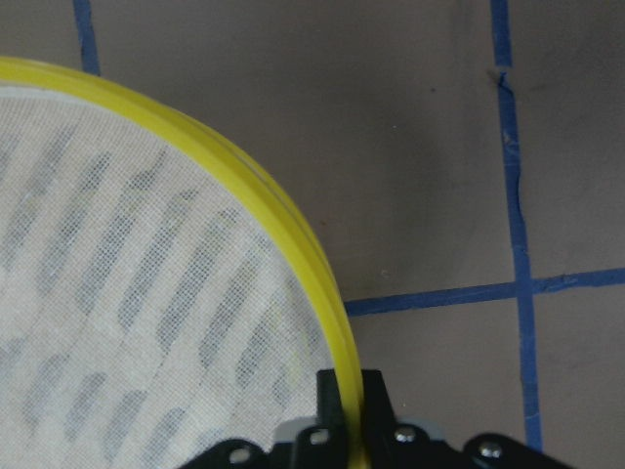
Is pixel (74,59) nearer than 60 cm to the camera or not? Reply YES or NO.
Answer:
YES.
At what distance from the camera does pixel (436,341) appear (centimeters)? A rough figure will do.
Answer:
Maybe 28 cm.
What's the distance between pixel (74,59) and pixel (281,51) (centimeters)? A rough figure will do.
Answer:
Straight line: 12 cm.
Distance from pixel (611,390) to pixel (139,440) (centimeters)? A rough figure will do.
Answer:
Around 28 cm.
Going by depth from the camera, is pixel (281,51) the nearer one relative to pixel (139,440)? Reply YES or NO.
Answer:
NO.
